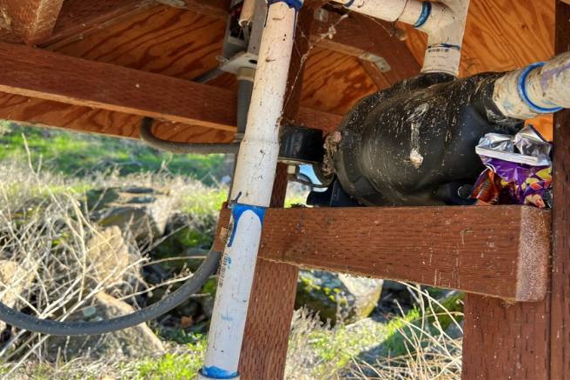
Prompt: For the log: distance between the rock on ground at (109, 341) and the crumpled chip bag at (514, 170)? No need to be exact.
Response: Looks like 288 cm.

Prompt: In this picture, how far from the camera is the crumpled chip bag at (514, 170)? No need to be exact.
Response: Somewhere near 85 cm.

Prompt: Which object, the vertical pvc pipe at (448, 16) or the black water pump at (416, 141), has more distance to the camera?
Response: The vertical pvc pipe sits farther back.

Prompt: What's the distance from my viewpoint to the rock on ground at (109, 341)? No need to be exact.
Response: Depth: 339 cm.

